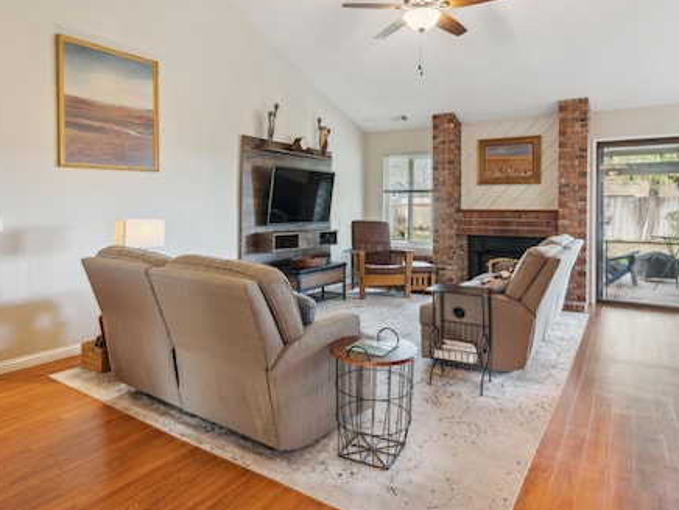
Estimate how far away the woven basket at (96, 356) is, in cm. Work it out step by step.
Opposite edges: (94, 340), (94, 372)
True span ≈ 24.9 cm
Span in the image = 372 - 340 = 32 px
Focal length ≈ 460 px
Distance from the camera = focal length × true span / span in the image = 460 × 24.9 / 32 = 357.9 cm
